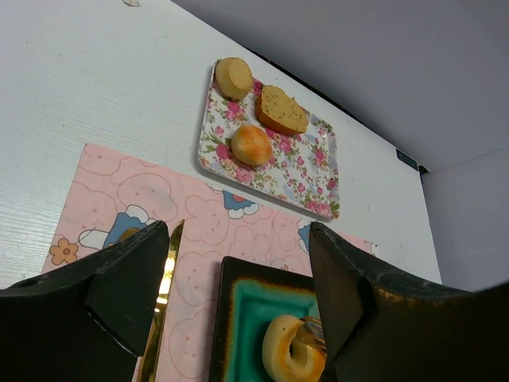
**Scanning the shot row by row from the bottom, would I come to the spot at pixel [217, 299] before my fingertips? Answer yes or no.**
Yes

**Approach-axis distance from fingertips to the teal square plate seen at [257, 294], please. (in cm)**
Around 8.0 cm

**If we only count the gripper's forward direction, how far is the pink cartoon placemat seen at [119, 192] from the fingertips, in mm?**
Around 149 mm

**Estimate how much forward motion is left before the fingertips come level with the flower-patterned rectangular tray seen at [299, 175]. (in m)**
Around 0.301 m

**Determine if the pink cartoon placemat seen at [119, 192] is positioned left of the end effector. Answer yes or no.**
Yes

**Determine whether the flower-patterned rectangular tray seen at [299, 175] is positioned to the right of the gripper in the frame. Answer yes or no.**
Yes

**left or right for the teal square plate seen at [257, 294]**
Right

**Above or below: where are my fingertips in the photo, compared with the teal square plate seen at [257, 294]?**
Above

